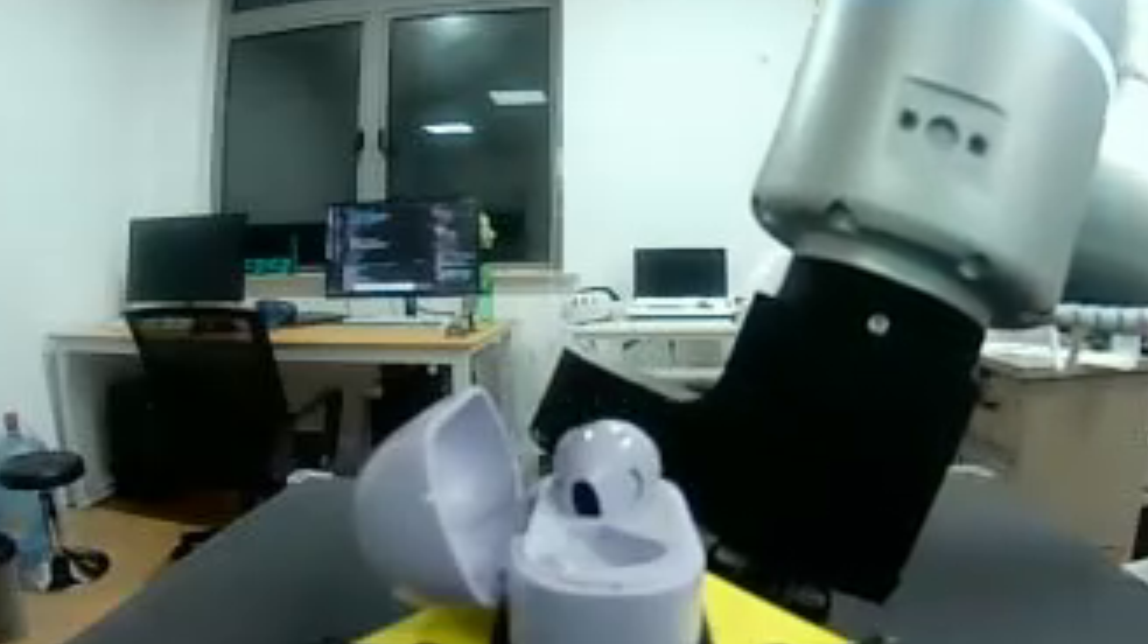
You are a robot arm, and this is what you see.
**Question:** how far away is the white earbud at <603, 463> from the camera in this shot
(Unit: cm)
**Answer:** approx. 10.3 cm

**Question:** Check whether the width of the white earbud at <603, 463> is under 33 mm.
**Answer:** yep

